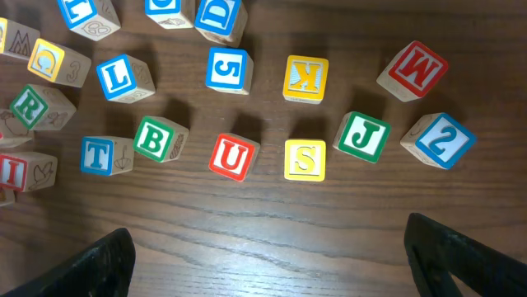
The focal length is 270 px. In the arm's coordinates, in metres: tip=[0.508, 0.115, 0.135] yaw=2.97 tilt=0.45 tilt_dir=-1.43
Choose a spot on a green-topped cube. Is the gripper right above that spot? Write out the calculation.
Green-topped cube: at (363, 133)
Going straight down, the gripper lands at: (284, 187)
Error right in the picture: about 0.058 m
Error up in the picture: about 0.047 m
Picture right, in the arm's axes = (cos(yaw), sin(yaw)) = (cos(2.97), sin(2.97)) = (-0.985, 0.171)
Picture up, in the arm's axes = (-sin(yaw), cos(yaw)) = (-0.171, -0.985)
Move = error right * picture right + error up * picture up = 0.058 * (-0.985, 0.171) + 0.047 * (-0.171, -0.985) = (-0.065, -0.036) m
Target = tip + move = (0.508, 0.115) + (-0.065, -0.036) = (0.443, 0.079) m
Distance to move = sqrt((-0.065)^2 + (-0.036)^2) = 0.074 m
Lined up (within 0.02 m)? 0.074 >= 0.02, so no
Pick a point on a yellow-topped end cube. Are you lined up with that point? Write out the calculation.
Yellow-topped end cube: at (305, 164)
Going straight down, the gripper lands at: (284, 187)
Error right in the picture: about 0.016 m
Error up in the picture: about 0.023 m
Picture right, in the arm's axes = (cos(yaw), sin(yaw)) = (cos(2.97), sin(2.97)) = (-0.985, 0.171)
Picture up, in the arm's axes = (-sin(yaw), cos(yaw)) = (-0.171, -0.985)
Move = error right * picture right + error up * picture up = 0.016 * (-0.985, 0.171) + 0.023 * (-0.171, -0.985) = (-0.020, -0.020) m
Target = tip + move = (0.508, 0.115) + (-0.020, -0.020) = (0.488, 0.095) m
Distance to move = sqrt((-0.020)^2 + (-0.020)^2) = 0.028 m
Lined up (within 0.02 m)? 0.028 >= 0.02, so no
